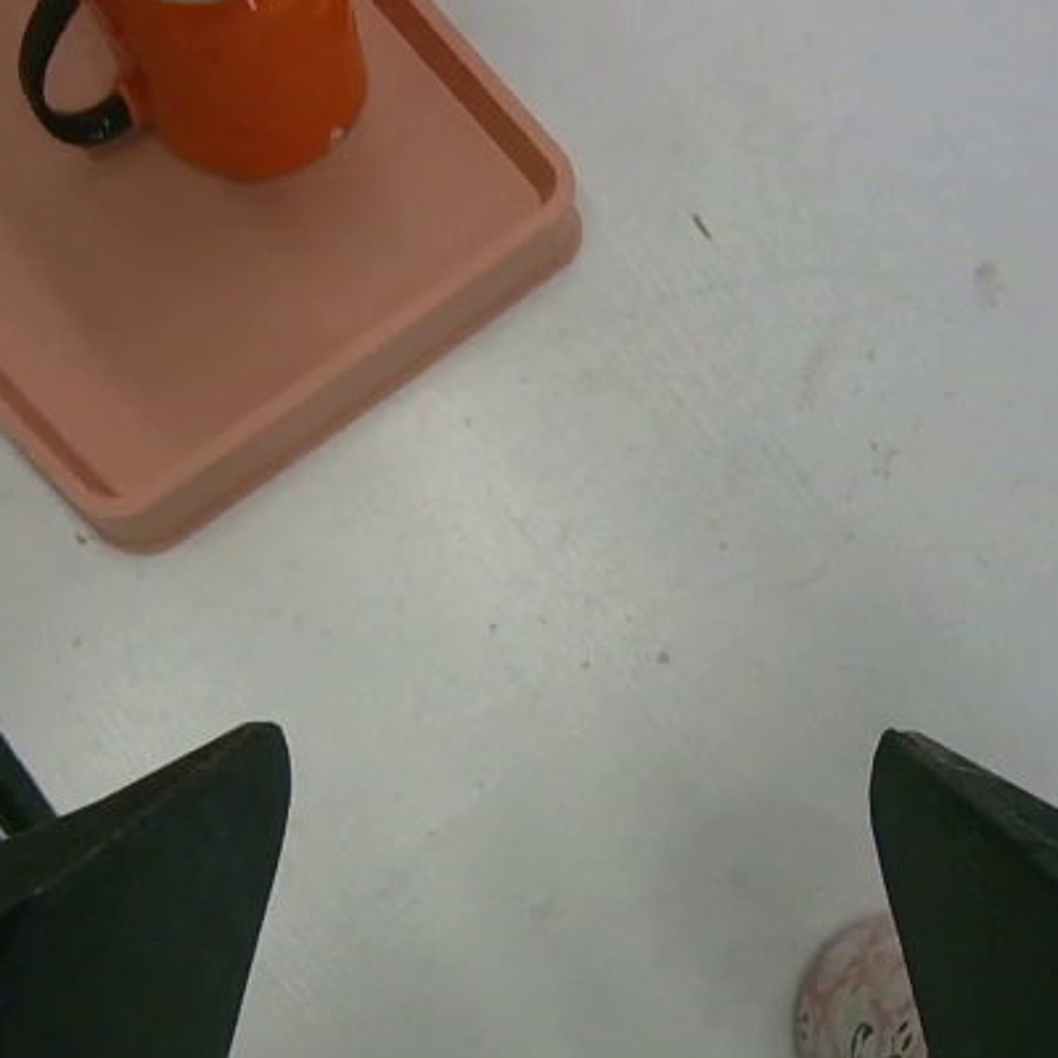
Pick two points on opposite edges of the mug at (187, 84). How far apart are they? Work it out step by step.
Physical size ≈ 12.0 cm
Edge pixels: (22, 84), (366, 84)
Size in the image = 366 - 22 = 344 px
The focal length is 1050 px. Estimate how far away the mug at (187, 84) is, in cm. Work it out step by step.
Distance = focal length × physical size / size in the image = 1050 × 12.0 / 344 = 36.6 cm
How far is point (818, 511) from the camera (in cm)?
43.1
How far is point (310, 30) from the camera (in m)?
0.355
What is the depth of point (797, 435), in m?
0.434
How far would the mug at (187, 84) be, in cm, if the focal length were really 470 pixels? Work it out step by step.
Distance = focal length × physical size / size in the image = 470 × 12.0 / 344 = 16.4 cm
